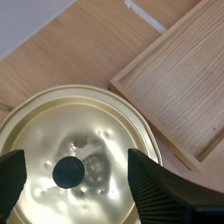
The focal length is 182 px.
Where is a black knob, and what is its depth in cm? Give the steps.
Location: (68, 172)
Endpoints: (57, 161), (79, 183)
Apparent span = sqrt((79 - 57)**2 + (183 - 161)**2) = 31 px
True span ~ 2.6 cm
Depth = focal length * true span / apparent span = 182 * 2.6 / 31 = 15.3 cm
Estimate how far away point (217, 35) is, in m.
0.27
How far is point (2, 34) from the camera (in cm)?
28.9
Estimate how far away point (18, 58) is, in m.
0.28
